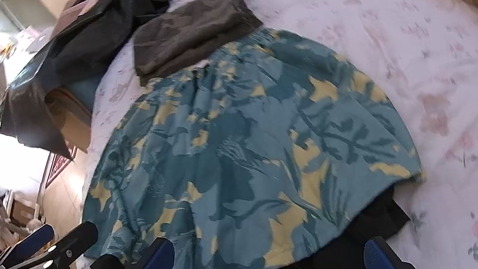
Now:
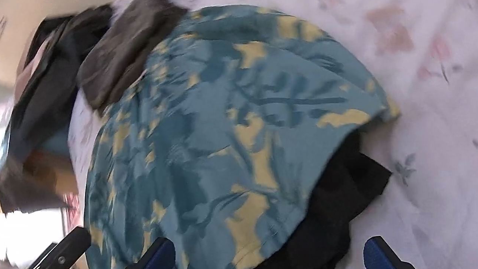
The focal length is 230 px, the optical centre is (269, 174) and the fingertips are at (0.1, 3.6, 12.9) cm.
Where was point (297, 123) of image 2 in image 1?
[353, 161]
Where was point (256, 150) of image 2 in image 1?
[307, 171]
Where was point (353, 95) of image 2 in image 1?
[401, 155]
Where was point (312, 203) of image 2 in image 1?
[351, 226]
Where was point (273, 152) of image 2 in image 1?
[326, 177]
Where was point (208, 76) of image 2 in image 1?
[275, 93]
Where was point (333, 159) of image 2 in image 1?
[378, 197]
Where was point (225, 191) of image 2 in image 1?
[272, 196]
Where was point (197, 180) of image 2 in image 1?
[248, 178]
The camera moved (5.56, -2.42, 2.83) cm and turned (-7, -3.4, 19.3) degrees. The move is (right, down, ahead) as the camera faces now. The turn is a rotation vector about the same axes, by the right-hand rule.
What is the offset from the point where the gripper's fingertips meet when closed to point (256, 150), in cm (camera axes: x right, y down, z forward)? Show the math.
Match in image 1: (307, 171)
Lens distortion: small
With the camera's turn undone = (307, 171) rotated by (7, 3.4, -19.3) degrees = (314, 128)
Disparity in x = 314 - 256 = 58 px
Pixels from centre = 314 - 269 = 45 px
Depth = (focal length × move right - pixels from centre × move ahead) / disparity = (230 × 5.56 - 45 × 2.83) / 58 = (1278.8 - 127.35) / 58 = 1151.45 / 58 = 19.9 cm
Right of the camera = (x - centre x) × depth / focal length = (256 - 269) × 19.9 / 230 = -1.1 cm
Down from the camera = (y - centre y) × depth / focal length = (150 - 174) × 19.9 / 230 = -2.1 cm
Offset = (right, down, depth) - fingertips = (-1.1, -2.1, 19.9) - (0.1, 3.6, 12.9) = (-1.2, -5.7, 7.0) cm
Would closing now pinch that exact spot? no
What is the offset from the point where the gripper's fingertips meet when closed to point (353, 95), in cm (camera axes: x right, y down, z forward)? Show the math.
Match in image 1: (401, 155)
Lens distortion: too large to triangulate
Depth by eye ≈ 13.8 cm
Right of the camera ≈ 5.5 cm
Down from the camera ≈ -5.2 cm
Offset = (right, down, depth) - fingertips = (5.5, -5.2, 13.8) - (0.1, 3.6, 12.9) = (5.4, -8.8, 0.9) cm
Would closing now pinch that exact spot? no
